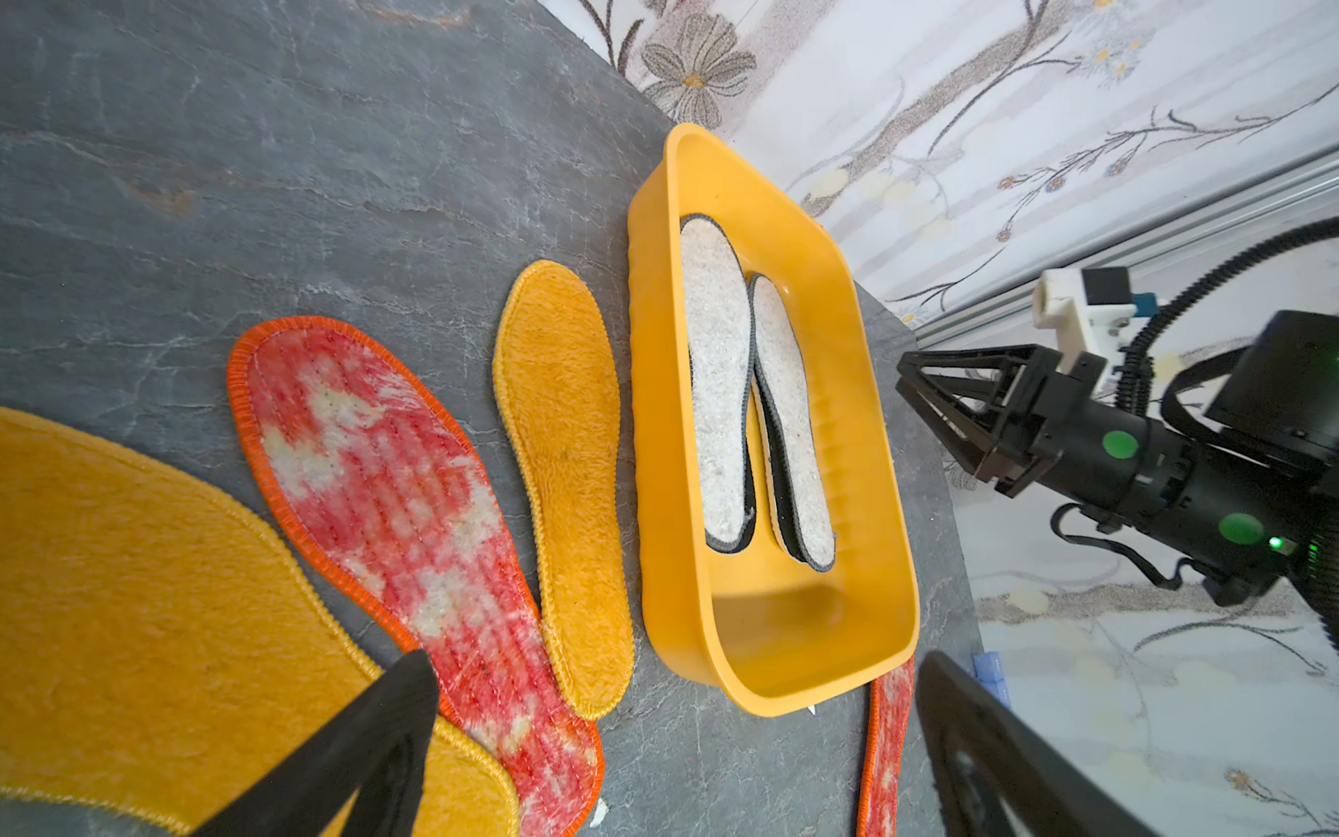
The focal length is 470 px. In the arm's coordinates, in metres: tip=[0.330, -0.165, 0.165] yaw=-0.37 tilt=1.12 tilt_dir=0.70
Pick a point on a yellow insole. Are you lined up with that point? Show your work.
Yellow insole: at (178, 658)
Spot straight below the gripper: (432, 662)
Error right in the image ~ -0.074 m
Error up in the image ~ 0.002 m
Image right, in the arm's axes = (cos(yaw), sin(yaw)) = (cos(-0.37), sin(-0.37)) = (0.932, -0.362)
Image up, in the arm's axes = (-sin(yaw), cos(yaw)) = (0.362, 0.932)
Move = error right * image right + error up * image up = -0.074 * (0.932, -0.362) + 0.002 * (0.362, 0.932) = (-0.068, 0.029) m
Target = tip + move = (0.330, -0.165) + (-0.068, 0.029) = (0.262, -0.136) m
Length of the move = sqrt((-0.068)**2 + 0.029**2) = 0.074 m
Lined up (within 0.02 m)? 0.074 >= 0.02, so no
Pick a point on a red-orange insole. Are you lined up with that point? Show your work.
Red-orange insole: at (365, 460)
Spot straight below the gripper: (432, 662)
Error right in the image ~ -0.041 m
Error up in the image ~ 0.070 m
Image right, in the arm's axes = (cos(yaw), sin(yaw)) = (cos(-0.37), sin(-0.37)) = (0.932, -0.362)
Image up, in the arm's axes = (-sin(yaw), cos(yaw)) = (0.362, 0.932)
Move = error right * image right + error up * image up = -0.041 * (0.932, -0.362) + 0.070 * (0.362, 0.932) = (-0.013, 0.080) m
Target = tip + move = (0.330, -0.165) + (-0.013, 0.080) = (0.317, -0.085) m
Length of the move = sqrt((-0.013)**2 + 0.080**2) = 0.081 m
Lined up (within 0.02 m)? 0.081 >= 0.02, so no
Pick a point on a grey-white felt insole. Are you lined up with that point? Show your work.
Grey-white felt insole: at (713, 277)
Spot straight below the gripper: (432, 662)
Error right in the image ~ 0.151 m
Error up in the image ~ 0.255 m
Image right, in the arm's axes = (cos(yaw), sin(yaw)) = (cos(-0.37), sin(-0.37)) = (0.932, -0.362)
Image up, in the arm's axes = (-sin(yaw), cos(yaw)) = (0.362, 0.932)
Move = error right * image right + error up * image up = 0.151 * (0.932, -0.362) + 0.255 * (0.362, 0.932) = (0.233, 0.183) m
Target = tip + move = (0.330, -0.165) + (0.233, 0.183) = (0.563, 0.018) m
Length of the move = sqrt(0.233**2 + 0.183**2) = 0.296 m
Lined up (within 0.02 m)? 0.296 >= 0.02, so no
